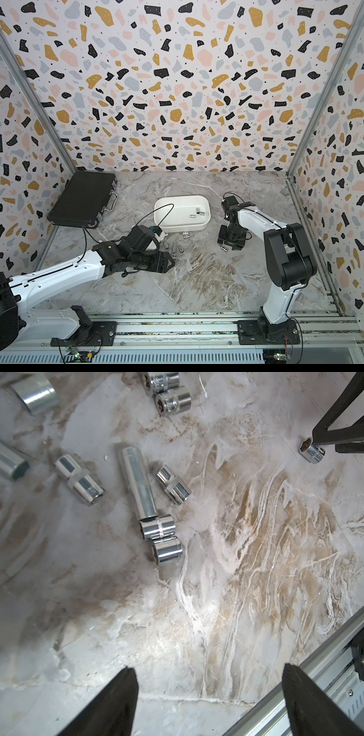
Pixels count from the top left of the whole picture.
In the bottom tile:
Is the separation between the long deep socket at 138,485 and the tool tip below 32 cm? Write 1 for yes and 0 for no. 1
